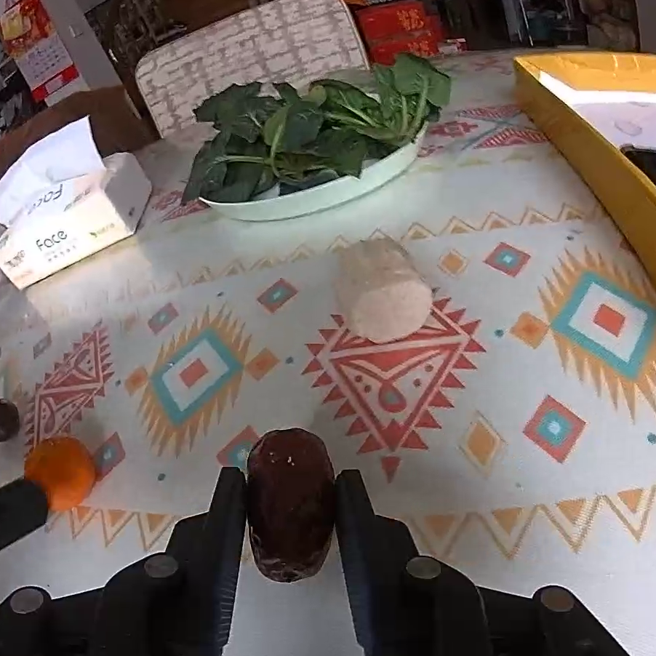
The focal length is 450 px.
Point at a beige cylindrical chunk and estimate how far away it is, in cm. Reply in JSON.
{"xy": [382, 293], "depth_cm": 15.9}
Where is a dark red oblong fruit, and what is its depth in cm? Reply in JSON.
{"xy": [289, 506], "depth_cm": 11.0}
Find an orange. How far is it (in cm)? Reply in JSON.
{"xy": [61, 473], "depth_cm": 16.7}
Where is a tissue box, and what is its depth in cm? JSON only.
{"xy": [67, 226], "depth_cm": 32.9}
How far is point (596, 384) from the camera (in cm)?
13.1
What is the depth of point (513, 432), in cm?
13.4
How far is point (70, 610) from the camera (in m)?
0.07
